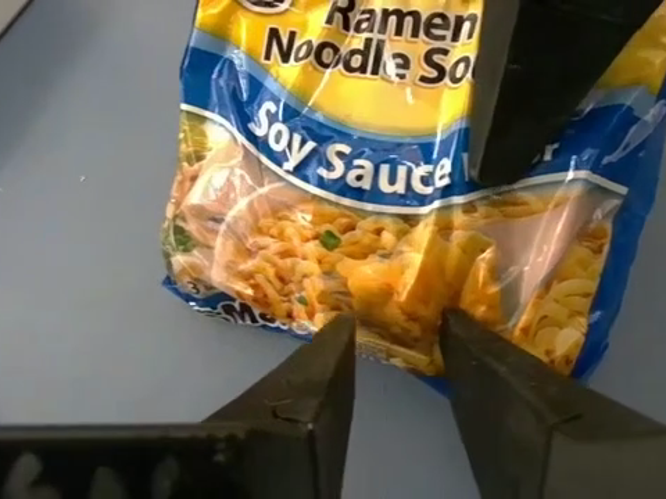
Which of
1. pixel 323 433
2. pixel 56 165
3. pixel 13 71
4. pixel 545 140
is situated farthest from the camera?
pixel 13 71

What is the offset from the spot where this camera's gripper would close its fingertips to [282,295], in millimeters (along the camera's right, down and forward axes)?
(-29, -9, 4)

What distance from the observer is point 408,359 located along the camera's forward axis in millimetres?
103

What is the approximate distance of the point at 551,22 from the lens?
2.74 inches

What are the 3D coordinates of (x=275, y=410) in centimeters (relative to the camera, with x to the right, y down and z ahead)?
(-0.8, 2.2, 6.2)

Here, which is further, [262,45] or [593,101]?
[262,45]

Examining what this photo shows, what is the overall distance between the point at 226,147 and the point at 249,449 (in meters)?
0.093

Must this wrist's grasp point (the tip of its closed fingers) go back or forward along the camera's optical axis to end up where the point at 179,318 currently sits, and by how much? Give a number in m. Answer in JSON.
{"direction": "forward", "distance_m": 0.028}

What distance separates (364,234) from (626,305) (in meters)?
0.067

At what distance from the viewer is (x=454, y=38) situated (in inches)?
3.66

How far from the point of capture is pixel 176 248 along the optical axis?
0.411 feet

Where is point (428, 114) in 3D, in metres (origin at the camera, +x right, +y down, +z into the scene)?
(0.020, -0.029, 0.095)

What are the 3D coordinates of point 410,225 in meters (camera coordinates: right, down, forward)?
(0.017, -0.005, 0.098)

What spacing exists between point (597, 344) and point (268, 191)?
0.273 ft

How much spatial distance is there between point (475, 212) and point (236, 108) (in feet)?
0.210

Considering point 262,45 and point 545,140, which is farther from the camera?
point 262,45

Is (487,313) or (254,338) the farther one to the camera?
(254,338)

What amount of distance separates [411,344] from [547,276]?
0.107ft

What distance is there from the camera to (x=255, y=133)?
0.365ft

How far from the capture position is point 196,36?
0.118 metres

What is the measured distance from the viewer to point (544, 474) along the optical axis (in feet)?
0.189

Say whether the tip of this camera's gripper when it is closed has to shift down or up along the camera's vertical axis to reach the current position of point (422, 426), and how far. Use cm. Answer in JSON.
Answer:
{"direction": "down", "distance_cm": 2.5}

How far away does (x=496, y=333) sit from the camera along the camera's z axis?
9.2 cm

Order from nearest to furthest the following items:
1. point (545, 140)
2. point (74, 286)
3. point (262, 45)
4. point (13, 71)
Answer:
point (545, 140) → point (262, 45) → point (74, 286) → point (13, 71)

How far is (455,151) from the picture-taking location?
0.303 feet

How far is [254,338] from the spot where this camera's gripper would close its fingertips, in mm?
46
